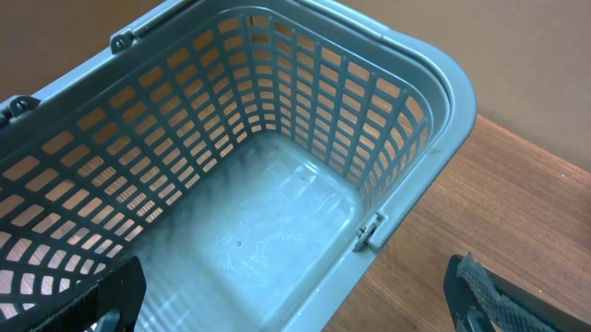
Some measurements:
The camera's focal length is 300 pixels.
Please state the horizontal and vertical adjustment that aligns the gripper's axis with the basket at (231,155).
Left by 107 millimeters, down by 129 millimeters
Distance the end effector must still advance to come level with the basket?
382 millimeters
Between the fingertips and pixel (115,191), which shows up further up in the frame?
Pixel (115,191)
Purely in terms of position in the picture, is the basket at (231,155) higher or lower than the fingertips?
Higher
